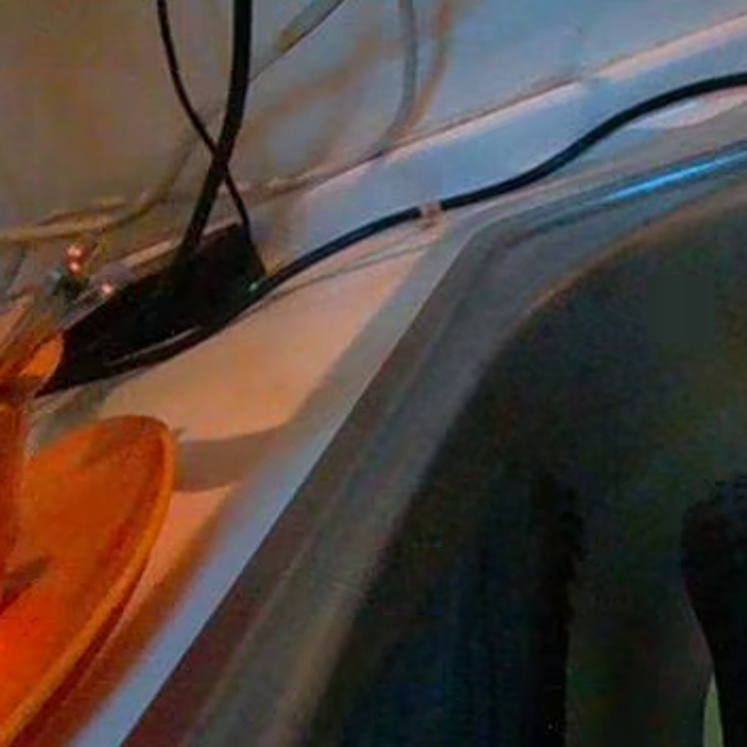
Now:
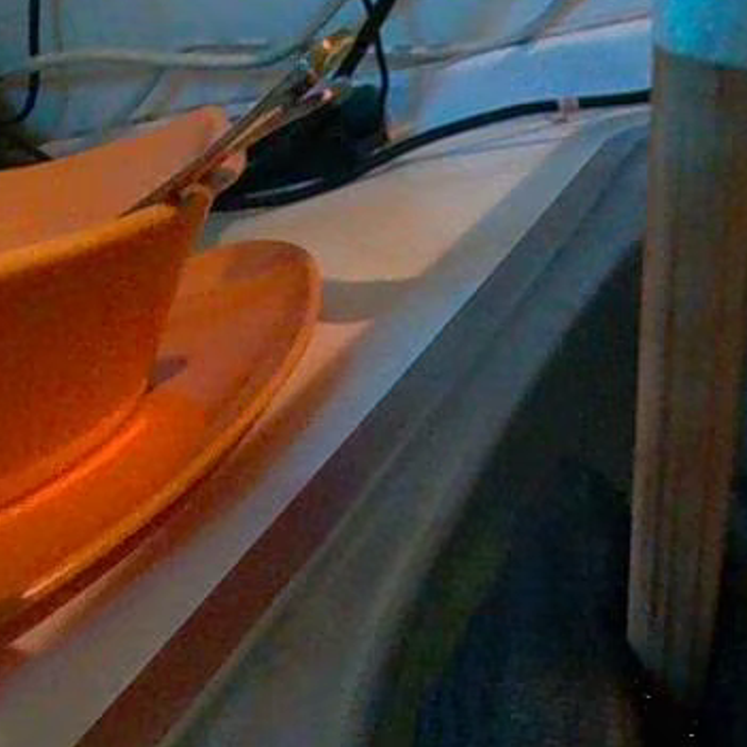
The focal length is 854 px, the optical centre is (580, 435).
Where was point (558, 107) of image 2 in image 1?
[421, 213]
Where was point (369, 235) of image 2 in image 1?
[243, 380]
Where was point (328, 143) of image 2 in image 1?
[200, 290]
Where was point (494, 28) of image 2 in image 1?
[345, 150]
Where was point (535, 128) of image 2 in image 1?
[404, 237]
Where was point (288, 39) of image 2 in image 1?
[144, 193]
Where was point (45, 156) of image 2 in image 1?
out of view
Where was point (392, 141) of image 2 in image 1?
[269, 273]
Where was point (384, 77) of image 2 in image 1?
[243, 215]
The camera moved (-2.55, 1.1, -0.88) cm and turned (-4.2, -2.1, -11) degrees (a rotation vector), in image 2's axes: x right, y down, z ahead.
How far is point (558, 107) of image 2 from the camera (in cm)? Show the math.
In image 1: (421, 213)
Lens distortion: small
Corrected for the turn = (421, 213) rotated by (4.2, 2.1, 11) degrees = (502, 122)
Shift in x = 502 - 558 = -56 px
Pixels from centre = 502 - 580 = -78 px
Depth = (focal length * move right - pixels from centre * move ahead) / shift = (854 * (-2.55) - (-78) * (-0.88)) / (-56) = (-2177.7 - 68.64) / (-56) = -2246.34 / (-56) = 40.1 cm
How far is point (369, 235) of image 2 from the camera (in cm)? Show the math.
In image 1: (243, 380)
Lens distortion: small
Corrected for the turn = (243, 380) rotated by (4.2, 2.1, 11) degrees = (298, 258)
Shift in x = 298 - 369 = -71 px
Pixels from centre = 298 - 580 = -282 px
Depth = (focal length * move right - pixels from centre * move ahead) / shift = (854 * (-2.55) - (-282) * (-0.88)) / (-71) = (-2177.7 - 248.16) / (-71) = -2425.86 / (-71) = 34.2 cm
